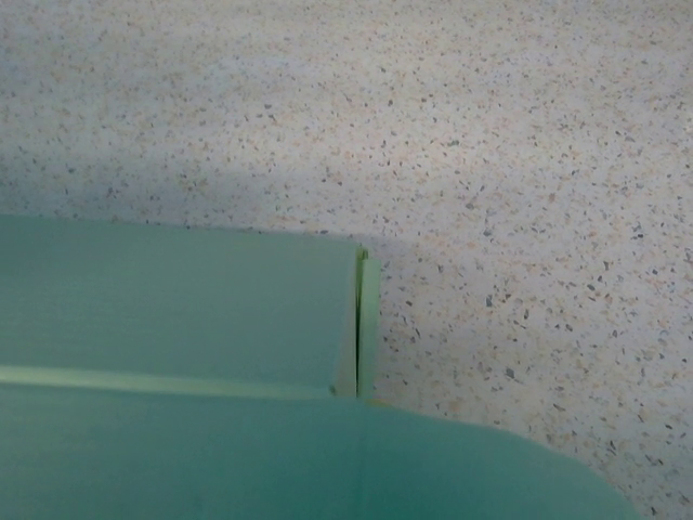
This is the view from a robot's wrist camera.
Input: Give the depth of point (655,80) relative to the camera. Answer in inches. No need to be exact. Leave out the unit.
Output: 10
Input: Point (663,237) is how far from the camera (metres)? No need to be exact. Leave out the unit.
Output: 0.20
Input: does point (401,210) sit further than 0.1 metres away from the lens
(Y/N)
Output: Y
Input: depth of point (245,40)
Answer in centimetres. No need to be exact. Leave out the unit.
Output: 28
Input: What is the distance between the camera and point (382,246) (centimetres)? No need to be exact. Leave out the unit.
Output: 20
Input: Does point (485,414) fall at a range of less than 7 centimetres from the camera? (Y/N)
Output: N
